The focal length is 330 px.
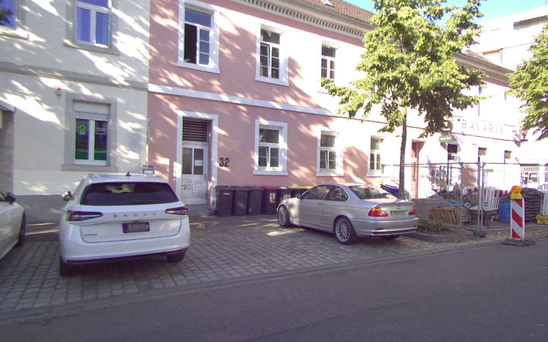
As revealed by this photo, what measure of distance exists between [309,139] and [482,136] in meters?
13.3

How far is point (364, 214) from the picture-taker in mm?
7090

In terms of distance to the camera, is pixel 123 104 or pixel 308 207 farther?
pixel 123 104

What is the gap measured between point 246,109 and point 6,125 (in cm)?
728

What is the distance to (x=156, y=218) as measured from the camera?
487 centimetres

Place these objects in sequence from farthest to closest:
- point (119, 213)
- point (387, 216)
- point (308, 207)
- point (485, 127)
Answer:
1. point (485, 127)
2. point (308, 207)
3. point (387, 216)
4. point (119, 213)

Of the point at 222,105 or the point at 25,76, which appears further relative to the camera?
the point at 222,105

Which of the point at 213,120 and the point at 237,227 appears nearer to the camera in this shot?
the point at 237,227

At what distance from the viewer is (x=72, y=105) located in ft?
34.3

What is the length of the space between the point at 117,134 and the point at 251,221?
507cm

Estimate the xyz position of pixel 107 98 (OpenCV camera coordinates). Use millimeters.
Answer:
(-5262, -2201, 10781)

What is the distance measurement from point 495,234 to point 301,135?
7856 millimetres

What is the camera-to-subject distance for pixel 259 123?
13.4 metres

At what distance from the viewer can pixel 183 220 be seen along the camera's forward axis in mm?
5098

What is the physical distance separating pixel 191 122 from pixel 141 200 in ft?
26.9

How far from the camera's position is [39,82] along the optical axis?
32.6 ft

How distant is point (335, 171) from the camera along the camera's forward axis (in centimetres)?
1497

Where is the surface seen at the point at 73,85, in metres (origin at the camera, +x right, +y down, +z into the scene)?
(-6.03, -2.48, 10.34)

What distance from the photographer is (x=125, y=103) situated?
10995 mm

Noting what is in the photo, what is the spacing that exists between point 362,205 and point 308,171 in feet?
23.5

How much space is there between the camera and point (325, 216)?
8162 mm

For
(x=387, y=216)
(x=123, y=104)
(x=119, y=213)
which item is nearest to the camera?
(x=119, y=213)

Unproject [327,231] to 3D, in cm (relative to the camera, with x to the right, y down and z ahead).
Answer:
(141, 155, 872)
